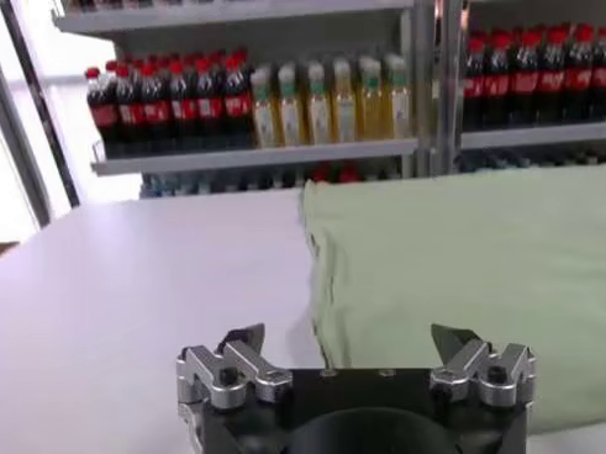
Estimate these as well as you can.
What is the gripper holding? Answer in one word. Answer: Nothing
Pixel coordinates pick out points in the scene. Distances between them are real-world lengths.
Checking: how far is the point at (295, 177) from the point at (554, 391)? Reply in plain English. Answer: Best guess: 1133mm.
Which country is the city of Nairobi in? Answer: Nairobi is in Kenya.
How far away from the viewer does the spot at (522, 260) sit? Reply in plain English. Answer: Roughly 378mm.
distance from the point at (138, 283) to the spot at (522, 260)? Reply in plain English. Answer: I get 375mm.
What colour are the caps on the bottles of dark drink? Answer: The caps on the dark drink bottles are red.
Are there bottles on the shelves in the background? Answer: Yes, there are rows of bottles on the shelves.
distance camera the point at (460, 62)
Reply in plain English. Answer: 907mm from the camera.
